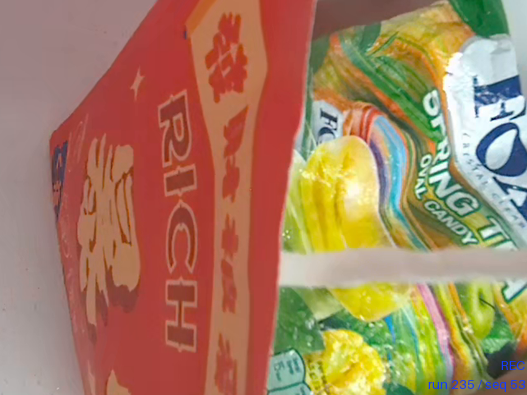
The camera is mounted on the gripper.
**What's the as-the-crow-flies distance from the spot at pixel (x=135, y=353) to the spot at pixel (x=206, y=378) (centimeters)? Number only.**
4.8

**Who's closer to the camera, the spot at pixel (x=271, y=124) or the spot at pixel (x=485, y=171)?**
spot at pixel (x=271, y=124)

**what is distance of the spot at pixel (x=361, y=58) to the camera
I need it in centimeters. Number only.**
18.1

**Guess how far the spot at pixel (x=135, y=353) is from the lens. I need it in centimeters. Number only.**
14.2

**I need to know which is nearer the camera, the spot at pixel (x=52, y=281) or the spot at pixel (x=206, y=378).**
spot at pixel (x=206, y=378)

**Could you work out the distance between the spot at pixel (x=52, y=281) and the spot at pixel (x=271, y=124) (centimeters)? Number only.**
26.0

